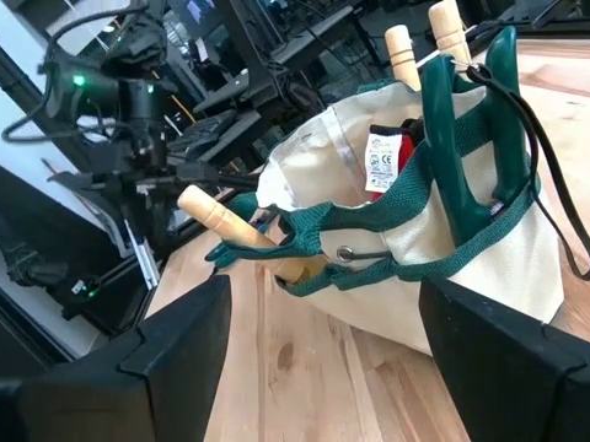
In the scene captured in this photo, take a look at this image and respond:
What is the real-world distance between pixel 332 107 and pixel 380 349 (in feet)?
0.65

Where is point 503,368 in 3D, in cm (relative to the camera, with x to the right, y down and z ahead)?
(3.8, 2.7, 7.1)

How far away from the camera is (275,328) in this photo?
0.40m

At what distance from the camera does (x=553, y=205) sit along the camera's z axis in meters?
0.31

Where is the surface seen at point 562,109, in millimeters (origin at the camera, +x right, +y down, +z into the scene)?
(278, -116, 406)

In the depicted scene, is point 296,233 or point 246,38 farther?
point 246,38

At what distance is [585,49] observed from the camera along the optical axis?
47.6cm

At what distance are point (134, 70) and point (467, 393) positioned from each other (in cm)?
53.7

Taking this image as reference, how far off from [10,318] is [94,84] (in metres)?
2.75

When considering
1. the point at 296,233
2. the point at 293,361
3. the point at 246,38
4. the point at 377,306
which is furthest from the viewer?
the point at 246,38

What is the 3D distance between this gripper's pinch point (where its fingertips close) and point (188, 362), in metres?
0.05

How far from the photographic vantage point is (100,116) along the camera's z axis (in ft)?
1.59

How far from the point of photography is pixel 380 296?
0.22 metres

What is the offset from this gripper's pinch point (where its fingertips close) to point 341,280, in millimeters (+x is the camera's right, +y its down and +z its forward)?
(15, 15, 111)

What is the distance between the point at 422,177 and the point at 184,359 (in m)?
0.15

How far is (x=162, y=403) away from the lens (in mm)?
62

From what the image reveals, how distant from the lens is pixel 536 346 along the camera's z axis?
0.07 m

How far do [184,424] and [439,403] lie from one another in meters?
0.21

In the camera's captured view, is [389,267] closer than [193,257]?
Yes

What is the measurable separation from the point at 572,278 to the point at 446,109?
164mm

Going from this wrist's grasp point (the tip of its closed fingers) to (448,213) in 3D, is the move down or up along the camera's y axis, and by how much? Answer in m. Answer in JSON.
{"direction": "up", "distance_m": 0.022}

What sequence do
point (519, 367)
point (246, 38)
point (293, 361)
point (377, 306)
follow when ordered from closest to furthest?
point (519, 367) < point (377, 306) < point (293, 361) < point (246, 38)

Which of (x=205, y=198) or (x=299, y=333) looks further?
(x=299, y=333)

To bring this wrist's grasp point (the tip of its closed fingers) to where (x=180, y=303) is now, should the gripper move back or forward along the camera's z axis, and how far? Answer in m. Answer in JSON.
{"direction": "back", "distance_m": 0.026}

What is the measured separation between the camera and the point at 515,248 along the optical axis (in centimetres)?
19.6

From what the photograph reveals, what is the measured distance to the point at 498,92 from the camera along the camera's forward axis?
170mm

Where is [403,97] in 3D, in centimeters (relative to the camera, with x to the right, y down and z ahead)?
(8.1, -9.2, 29.3)
